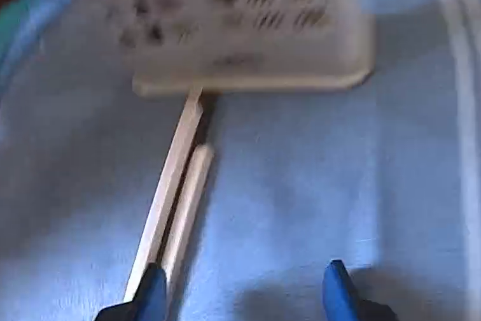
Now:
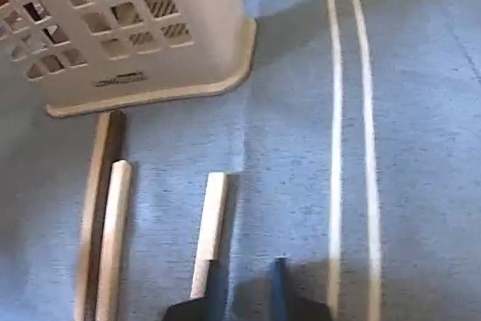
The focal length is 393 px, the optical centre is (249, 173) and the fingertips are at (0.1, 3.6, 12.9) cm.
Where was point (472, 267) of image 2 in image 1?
out of view
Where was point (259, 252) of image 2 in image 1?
[390, 259]
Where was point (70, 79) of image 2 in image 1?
[171, 55]
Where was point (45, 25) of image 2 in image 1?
out of view
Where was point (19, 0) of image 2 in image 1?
out of view
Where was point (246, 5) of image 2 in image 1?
[364, 2]
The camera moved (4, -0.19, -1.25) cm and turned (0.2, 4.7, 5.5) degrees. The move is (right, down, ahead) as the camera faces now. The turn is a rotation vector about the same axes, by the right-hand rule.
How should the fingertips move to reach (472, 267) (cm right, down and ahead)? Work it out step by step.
In image 1: out of view, so can't triangulate
Estimated depth ≈ 11.0 cm
Right of the camera ≈ 7.2 cm
Down from the camera ≈ 3.0 cm
Offset = (right, down, depth) − fingertips = (7.2, 3.0, 11.0) − (0.1, 3.6, 12.9) = (7.1, -0.6, -1.9) cm
Between the fingers? no
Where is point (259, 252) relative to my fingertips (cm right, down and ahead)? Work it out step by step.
In image 1: (390, 259)
Lens distortion: too large to triangulate
Estimated depth ≈ 14.2 cm
Right of the camera = (x − centre x) × depth / focal length = (259 − 249) × 14.2 / 393 = 0.4 cm
Down from the camera = (y − centre y) × depth / focal length = (252 − 173) × 14.2 / 393 = 2.9 cm
Offset = (right, down, depth) − fingertips = (0.4, 2.9, 14.2) − (0.1, 3.6, 12.9) = (0.3, -0.7, 1.3) cm
Between the fingers? maybe
